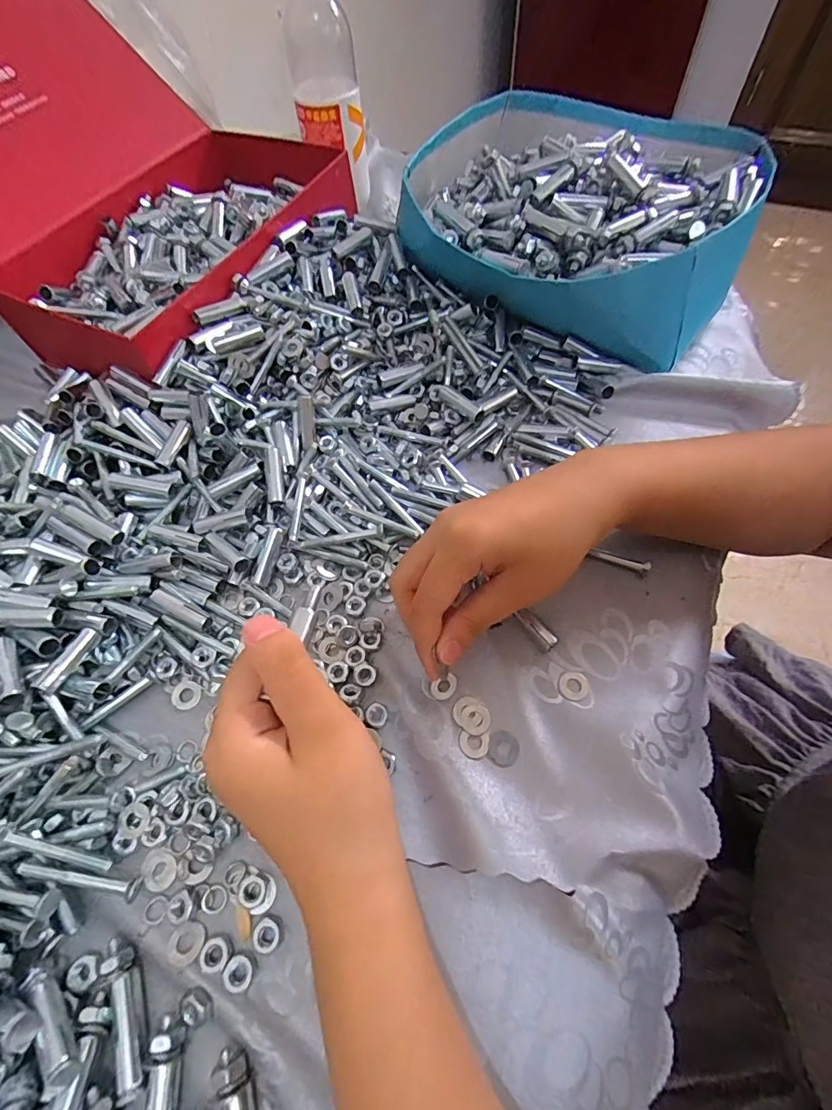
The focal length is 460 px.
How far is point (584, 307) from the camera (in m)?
0.364
